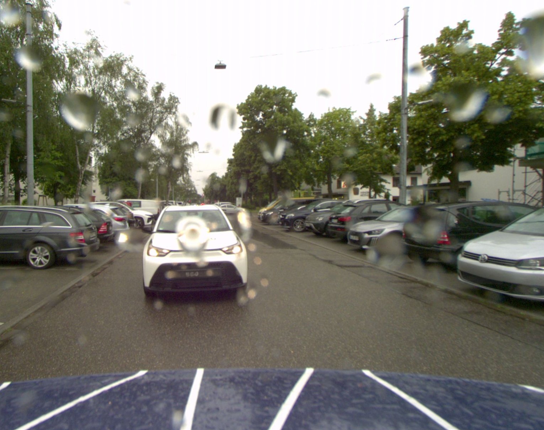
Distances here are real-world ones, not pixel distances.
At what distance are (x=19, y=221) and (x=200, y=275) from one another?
515 centimetres

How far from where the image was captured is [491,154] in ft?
71.9

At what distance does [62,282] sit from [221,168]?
6391cm

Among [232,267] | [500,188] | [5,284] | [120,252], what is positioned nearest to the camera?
[232,267]

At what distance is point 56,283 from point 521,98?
20.9 meters

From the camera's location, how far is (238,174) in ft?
175

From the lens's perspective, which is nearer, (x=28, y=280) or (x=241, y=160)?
(x=28, y=280)

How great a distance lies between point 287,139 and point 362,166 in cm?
884

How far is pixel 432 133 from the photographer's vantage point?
18.2 m

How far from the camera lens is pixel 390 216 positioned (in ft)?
39.6

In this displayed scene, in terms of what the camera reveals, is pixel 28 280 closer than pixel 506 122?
Yes

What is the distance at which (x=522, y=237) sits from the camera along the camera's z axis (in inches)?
281

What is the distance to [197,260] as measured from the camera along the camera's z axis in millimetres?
4713

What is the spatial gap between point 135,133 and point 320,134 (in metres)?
19.8

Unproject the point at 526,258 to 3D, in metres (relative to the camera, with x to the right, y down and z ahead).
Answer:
(3.68, 0.65, 5.88)

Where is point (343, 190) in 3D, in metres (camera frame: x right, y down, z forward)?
(10.75, -4.13, 56.85)

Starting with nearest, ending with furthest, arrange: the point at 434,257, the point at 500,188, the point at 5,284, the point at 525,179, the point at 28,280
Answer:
1. the point at 5,284
2. the point at 28,280
3. the point at 434,257
4. the point at 525,179
5. the point at 500,188

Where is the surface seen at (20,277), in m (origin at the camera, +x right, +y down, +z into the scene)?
(-5.61, 1.41, 6.19)

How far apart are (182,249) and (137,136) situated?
3219 cm

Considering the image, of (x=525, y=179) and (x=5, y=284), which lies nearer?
(x=5, y=284)

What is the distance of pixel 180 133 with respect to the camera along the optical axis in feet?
144

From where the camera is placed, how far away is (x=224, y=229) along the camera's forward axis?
19.4ft

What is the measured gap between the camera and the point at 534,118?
17.7 metres
